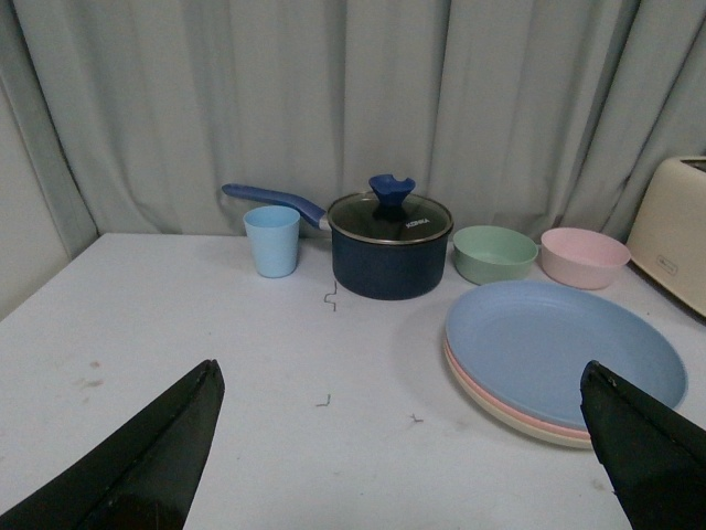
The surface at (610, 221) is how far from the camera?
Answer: About 690 millimeters
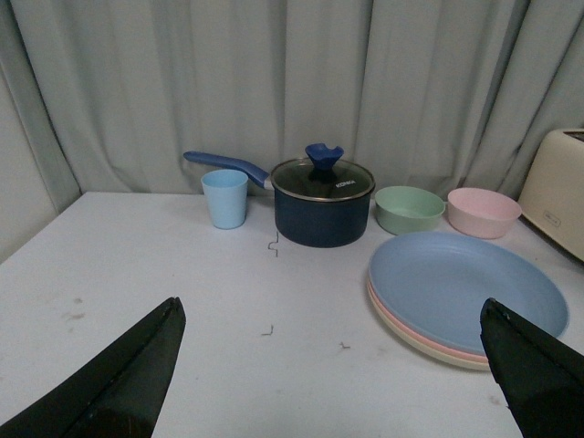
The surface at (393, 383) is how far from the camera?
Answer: About 371 millimeters
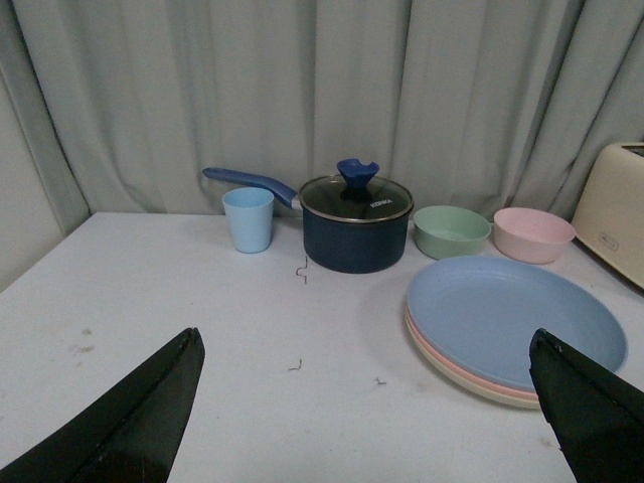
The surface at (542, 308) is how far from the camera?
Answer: About 499 millimeters
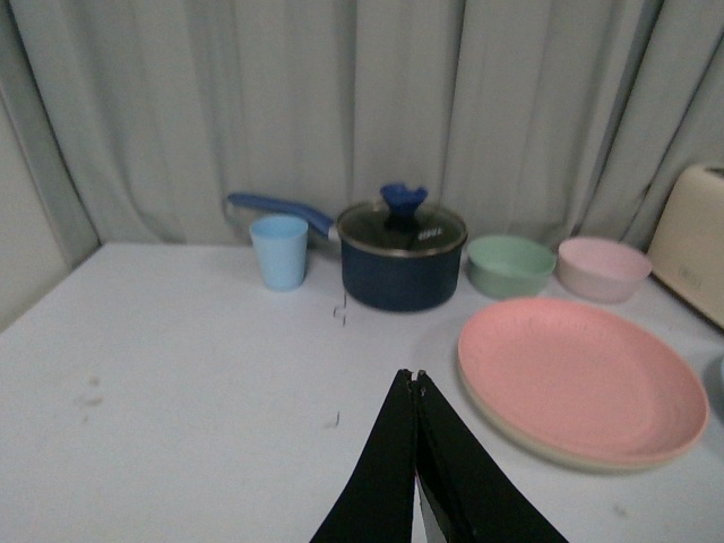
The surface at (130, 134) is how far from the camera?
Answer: About 607 millimeters
